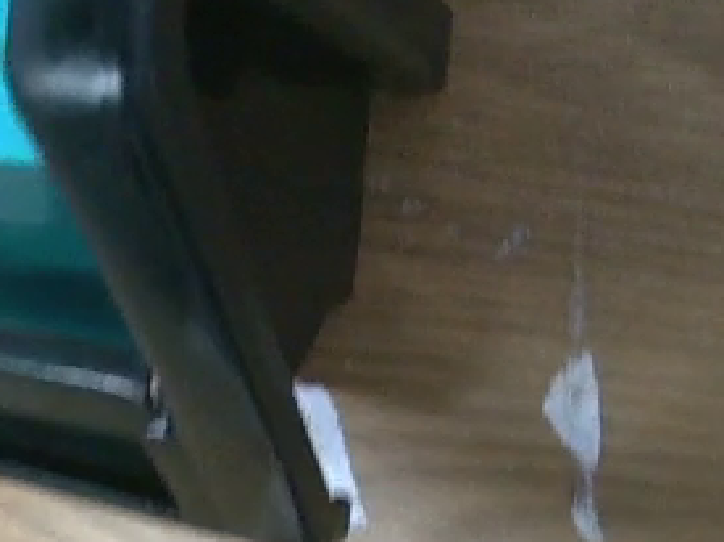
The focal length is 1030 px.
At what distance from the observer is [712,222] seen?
0.123 meters

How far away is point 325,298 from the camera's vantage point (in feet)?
0.399

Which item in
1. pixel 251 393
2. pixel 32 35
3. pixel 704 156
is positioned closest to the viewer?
pixel 32 35

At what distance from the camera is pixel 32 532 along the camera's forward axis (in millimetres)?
150

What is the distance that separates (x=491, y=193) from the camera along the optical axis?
13.0 cm

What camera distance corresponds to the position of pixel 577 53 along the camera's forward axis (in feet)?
0.417

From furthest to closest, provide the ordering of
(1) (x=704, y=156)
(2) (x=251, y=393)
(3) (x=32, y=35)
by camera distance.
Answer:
(1) (x=704, y=156), (2) (x=251, y=393), (3) (x=32, y=35)

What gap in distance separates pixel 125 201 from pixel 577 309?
73 millimetres

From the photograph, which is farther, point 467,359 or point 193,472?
point 467,359

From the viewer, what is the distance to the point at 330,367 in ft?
0.446

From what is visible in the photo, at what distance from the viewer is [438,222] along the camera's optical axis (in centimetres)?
13.2

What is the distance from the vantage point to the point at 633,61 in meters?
0.125

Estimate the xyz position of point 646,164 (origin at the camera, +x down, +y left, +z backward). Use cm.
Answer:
(-1.2, -3.2, -12.5)

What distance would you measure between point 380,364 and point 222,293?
0.061m

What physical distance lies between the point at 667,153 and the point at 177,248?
7.2 centimetres

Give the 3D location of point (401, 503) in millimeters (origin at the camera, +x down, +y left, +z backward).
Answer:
(30, -5, -133)

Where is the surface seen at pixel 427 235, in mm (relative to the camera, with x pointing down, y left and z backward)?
(-4, -8, -132)

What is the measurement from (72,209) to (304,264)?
1.73 inches

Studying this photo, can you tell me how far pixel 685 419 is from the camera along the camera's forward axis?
4.85 inches

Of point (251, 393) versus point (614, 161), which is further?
point (614, 161)

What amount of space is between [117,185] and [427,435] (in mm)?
75

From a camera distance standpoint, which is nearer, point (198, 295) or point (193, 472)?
point (198, 295)
